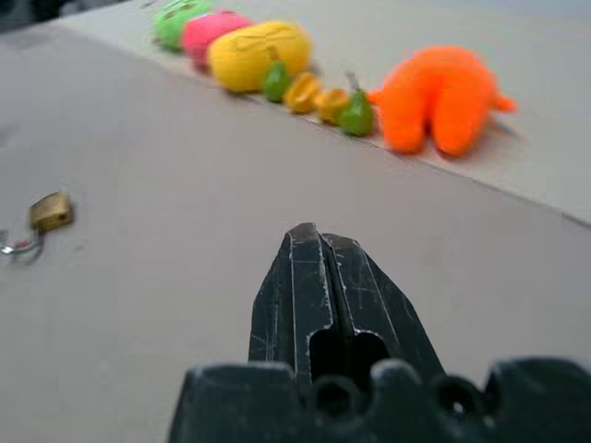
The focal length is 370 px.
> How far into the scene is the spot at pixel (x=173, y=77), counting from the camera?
42.2 cm.
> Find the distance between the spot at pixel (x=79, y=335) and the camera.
17.7 cm.
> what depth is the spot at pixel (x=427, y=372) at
5.7 cm.
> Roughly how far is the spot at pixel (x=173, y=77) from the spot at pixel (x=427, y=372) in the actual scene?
44.1 cm.
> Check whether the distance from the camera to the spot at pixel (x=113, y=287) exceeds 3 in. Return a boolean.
True
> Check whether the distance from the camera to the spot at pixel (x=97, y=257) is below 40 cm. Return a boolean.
True
